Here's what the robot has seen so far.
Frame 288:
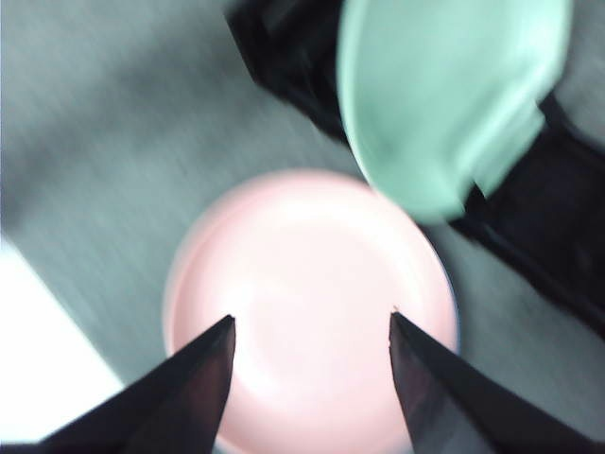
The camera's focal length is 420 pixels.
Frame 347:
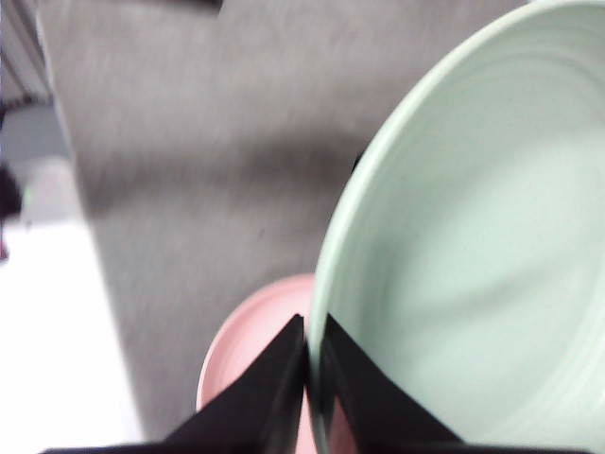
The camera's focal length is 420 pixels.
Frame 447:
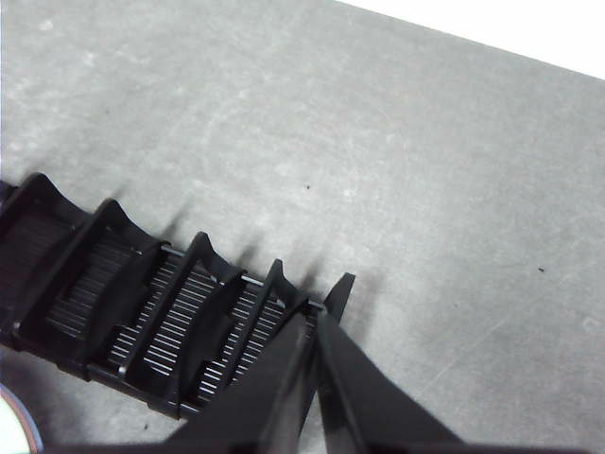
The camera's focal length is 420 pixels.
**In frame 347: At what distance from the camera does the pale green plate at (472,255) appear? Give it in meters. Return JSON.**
{"answer_m": 0.175}

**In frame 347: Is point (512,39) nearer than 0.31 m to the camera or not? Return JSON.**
{"answer": true}

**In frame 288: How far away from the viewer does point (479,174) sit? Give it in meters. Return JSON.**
{"answer_m": 0.313}

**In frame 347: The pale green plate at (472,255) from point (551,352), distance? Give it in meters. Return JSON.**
{"answer_m": 0.072}

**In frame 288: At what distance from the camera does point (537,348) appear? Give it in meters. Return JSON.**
{"answer_m": 0.303}

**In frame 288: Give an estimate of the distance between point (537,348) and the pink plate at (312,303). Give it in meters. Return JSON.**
{"answer_m": 0.163}

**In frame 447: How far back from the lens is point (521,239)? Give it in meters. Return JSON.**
{"answer_m": 0.401}

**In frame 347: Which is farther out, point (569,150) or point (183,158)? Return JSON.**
{"answer": "point (183,158)"}

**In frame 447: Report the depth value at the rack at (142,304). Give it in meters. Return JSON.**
{"answer_m": 0.339}

